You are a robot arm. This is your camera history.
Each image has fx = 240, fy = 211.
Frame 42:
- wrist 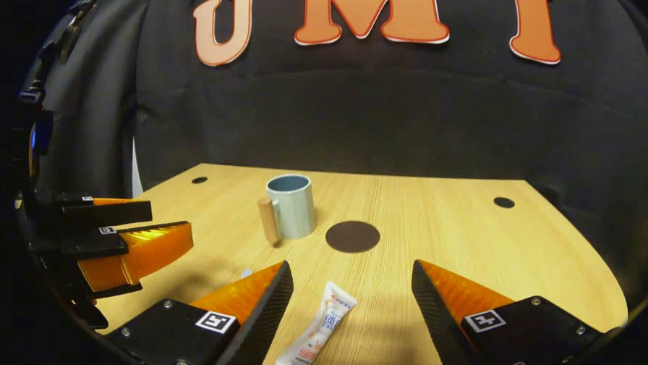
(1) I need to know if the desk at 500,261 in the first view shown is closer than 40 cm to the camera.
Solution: Yep
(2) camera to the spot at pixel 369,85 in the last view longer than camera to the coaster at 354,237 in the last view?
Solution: Yep
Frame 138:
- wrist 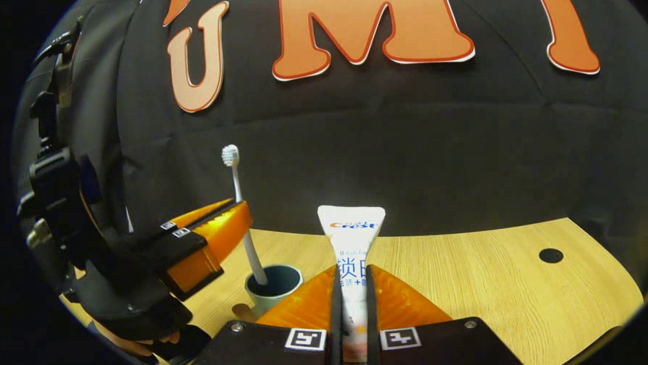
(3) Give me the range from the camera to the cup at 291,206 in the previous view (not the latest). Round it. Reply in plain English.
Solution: 34 cm or so.
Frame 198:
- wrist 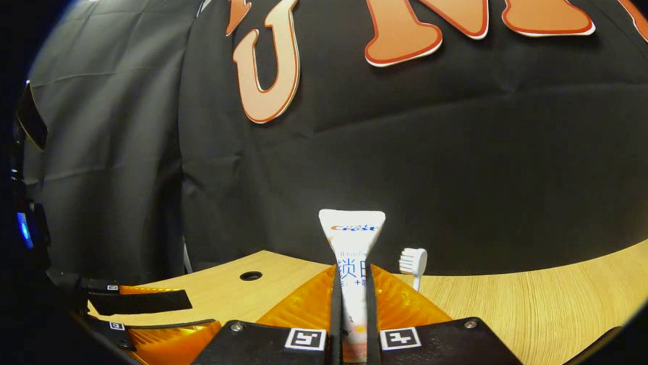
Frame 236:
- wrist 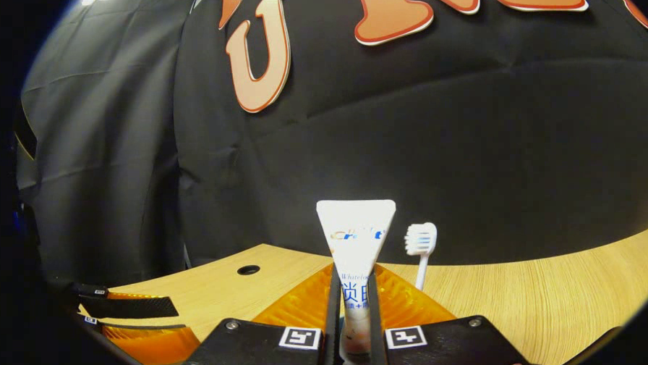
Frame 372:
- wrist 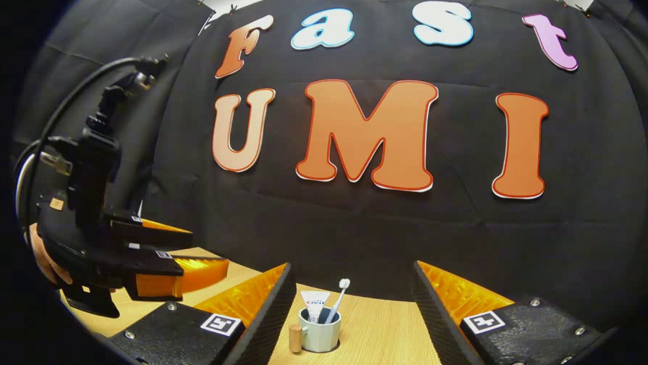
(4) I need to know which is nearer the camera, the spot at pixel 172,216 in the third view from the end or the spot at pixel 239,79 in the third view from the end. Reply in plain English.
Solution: Should be the spot at pixel 239,79 in the third view from the end.
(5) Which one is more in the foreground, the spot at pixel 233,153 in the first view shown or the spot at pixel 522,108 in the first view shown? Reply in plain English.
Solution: That would be the spot at pixel 522,108 in the first view shown.
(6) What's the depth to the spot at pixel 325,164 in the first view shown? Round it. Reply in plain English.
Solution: It's 61 cm away.
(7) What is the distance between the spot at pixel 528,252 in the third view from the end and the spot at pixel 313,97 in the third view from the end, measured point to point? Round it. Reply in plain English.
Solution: roughly 43 cm
